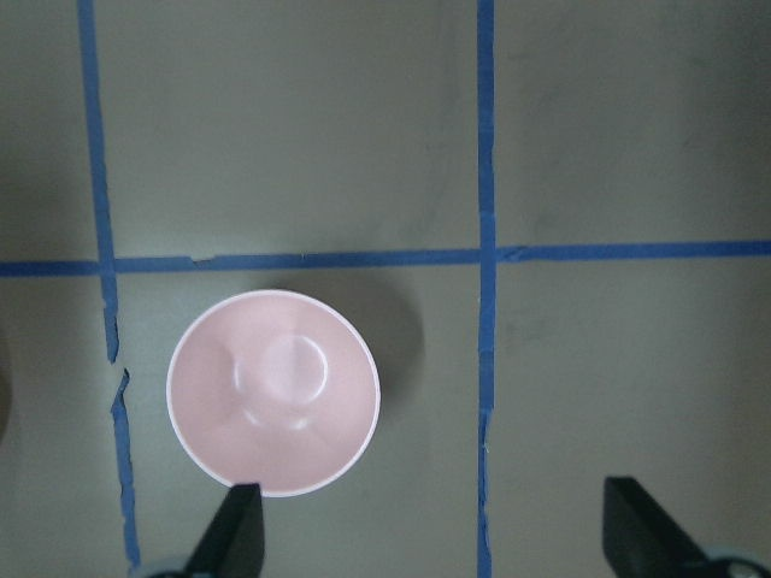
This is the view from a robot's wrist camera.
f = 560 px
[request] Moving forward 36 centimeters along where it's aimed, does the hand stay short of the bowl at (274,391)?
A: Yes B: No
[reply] B
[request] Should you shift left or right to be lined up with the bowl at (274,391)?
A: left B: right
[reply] A
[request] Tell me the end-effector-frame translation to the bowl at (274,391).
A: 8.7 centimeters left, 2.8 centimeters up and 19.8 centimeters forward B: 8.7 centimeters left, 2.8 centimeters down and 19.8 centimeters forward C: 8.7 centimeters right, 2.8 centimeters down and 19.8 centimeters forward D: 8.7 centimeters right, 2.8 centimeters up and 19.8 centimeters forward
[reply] B
